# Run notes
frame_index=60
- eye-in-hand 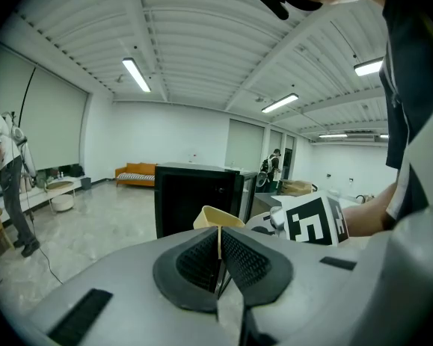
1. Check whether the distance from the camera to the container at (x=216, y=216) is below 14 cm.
no
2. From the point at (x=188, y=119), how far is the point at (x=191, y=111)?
28 cm
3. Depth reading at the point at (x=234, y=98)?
277 cm
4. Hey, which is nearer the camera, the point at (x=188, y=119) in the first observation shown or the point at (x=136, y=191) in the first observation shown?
the point at (x=136, y=191) in the first observation shown
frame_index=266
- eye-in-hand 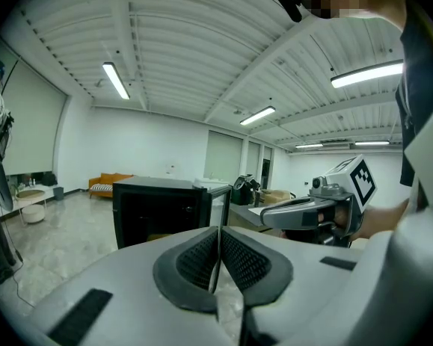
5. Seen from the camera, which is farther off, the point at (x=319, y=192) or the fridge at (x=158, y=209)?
the fridge at (x=158, y=209)
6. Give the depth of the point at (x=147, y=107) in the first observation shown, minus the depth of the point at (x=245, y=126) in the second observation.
-100 cm
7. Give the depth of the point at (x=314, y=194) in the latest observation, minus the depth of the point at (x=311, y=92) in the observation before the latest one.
-167 cm
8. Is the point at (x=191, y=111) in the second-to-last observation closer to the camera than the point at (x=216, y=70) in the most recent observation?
no
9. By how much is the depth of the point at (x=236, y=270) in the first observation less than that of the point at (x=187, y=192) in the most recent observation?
40 cm
